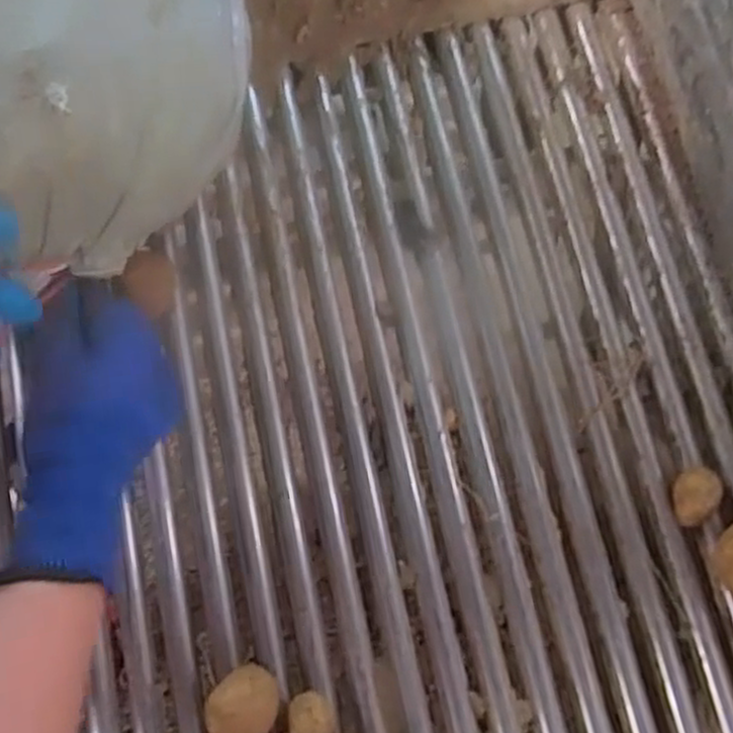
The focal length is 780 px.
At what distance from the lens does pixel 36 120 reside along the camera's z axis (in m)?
0.347

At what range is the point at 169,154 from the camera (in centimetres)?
41.3

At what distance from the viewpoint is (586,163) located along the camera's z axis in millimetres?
559

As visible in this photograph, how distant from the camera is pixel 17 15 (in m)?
0.341

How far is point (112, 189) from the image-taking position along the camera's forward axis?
1.278 feet

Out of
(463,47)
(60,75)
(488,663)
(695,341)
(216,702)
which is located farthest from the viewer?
(463,47)

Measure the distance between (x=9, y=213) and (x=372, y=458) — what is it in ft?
0.863

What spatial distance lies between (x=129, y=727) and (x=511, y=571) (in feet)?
0.819

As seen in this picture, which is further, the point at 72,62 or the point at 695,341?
the point at 695,341

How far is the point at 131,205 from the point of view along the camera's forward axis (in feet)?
1.358

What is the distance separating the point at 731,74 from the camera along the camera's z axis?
48.4 centimetres

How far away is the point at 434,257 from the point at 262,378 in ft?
0.476

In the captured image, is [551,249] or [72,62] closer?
[72,62]

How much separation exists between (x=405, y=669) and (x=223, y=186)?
0.348 m

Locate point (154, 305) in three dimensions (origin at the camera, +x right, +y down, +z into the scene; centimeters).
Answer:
(-14.2, -4.0, 51.4)

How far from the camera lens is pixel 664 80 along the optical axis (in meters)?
0.557

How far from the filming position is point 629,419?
508 millimetres

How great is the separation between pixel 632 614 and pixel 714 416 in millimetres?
140

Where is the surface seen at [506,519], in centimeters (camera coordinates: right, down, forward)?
(8.8, 9.7, 49.1)

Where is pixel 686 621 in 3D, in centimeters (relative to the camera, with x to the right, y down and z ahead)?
(19.4, 15.5, 47.5)

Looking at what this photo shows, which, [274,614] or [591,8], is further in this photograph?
[591,8]

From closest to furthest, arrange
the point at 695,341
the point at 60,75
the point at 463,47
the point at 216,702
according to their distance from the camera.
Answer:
the point at 60,75 → the point at 216,702 → the point at 695,341 → the point at 463,47

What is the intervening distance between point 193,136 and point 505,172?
0.237 m
